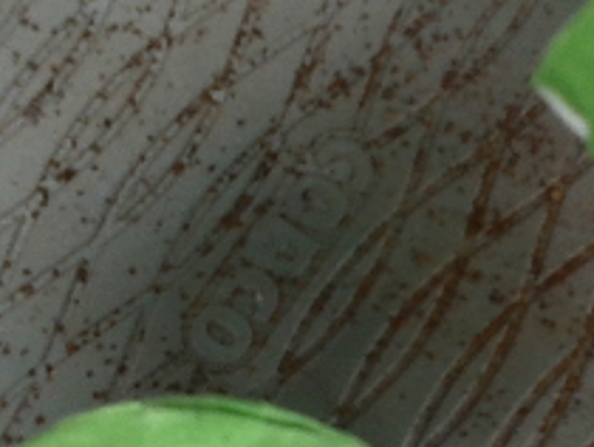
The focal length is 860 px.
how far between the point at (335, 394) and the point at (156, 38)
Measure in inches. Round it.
2 in
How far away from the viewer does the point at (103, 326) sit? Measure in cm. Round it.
12 cm
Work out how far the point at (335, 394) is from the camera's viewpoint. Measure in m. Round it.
0.11 m
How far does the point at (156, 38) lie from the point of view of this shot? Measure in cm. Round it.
12 cm
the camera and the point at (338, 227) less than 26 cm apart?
yes
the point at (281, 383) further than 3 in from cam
yes
